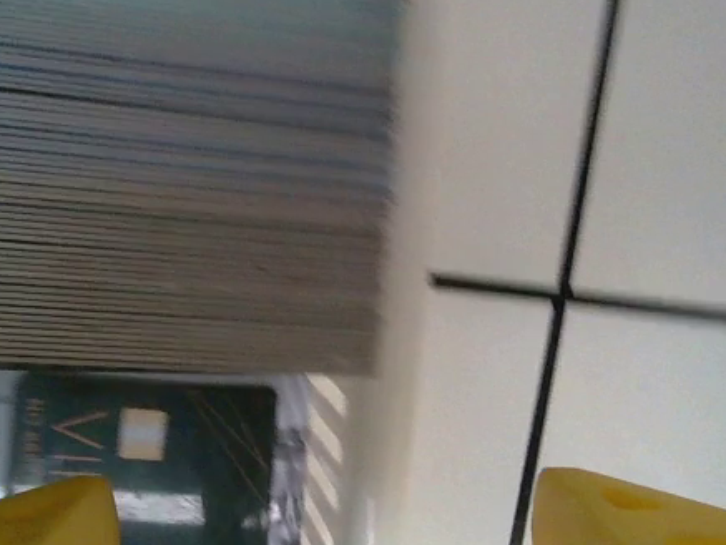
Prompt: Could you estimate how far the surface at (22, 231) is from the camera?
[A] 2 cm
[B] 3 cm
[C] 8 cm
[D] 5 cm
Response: [C]

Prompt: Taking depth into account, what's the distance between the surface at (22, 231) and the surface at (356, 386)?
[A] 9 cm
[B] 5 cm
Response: [A]

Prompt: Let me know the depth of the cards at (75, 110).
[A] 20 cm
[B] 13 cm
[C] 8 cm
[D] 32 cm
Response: [C]

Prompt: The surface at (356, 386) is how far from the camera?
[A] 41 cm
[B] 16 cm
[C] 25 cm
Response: [B]

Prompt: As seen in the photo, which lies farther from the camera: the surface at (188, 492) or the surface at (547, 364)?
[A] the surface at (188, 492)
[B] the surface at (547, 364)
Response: [B]

